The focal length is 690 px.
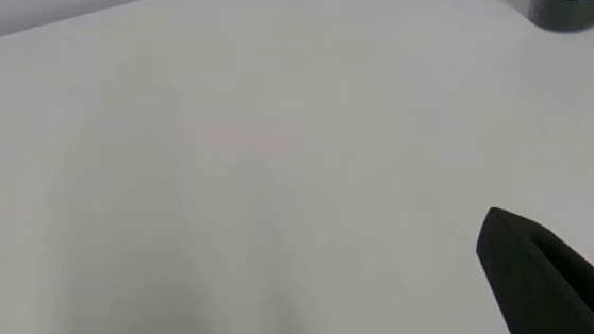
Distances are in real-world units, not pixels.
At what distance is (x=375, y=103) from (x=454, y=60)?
6.5cm

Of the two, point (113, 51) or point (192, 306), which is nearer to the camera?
point (192, 306)

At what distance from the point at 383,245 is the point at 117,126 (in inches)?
8.48

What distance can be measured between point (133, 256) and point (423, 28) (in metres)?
0.270

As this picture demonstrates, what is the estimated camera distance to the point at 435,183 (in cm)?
42.4

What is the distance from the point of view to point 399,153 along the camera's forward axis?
0.444m

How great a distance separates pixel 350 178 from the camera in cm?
43.4

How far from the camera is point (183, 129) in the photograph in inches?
19.02

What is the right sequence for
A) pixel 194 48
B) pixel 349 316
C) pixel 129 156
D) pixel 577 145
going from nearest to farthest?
pixel 349 316 → pixel 577 145 → pixel 129 156 → pixel 194 48

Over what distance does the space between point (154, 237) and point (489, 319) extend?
0.637 feet

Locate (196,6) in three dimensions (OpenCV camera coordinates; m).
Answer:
(-0.086, -0.133, 0.591)

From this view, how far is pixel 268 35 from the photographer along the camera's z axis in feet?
1.800

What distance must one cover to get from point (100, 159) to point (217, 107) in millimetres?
91

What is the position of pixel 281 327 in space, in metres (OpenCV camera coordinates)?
(-0.008, 0.085, 0.363)

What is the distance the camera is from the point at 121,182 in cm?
45.3

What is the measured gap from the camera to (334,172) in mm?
439

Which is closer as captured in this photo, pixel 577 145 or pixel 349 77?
pixel 577 145

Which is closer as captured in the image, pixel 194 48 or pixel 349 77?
pixel 349 77

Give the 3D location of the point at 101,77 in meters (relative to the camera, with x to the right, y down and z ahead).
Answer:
(-0.154, -0.071, 0.537)

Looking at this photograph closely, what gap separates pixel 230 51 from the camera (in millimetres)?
541

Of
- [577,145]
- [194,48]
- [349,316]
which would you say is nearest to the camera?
[349,316]

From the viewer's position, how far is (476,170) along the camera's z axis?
42.9 centimetres
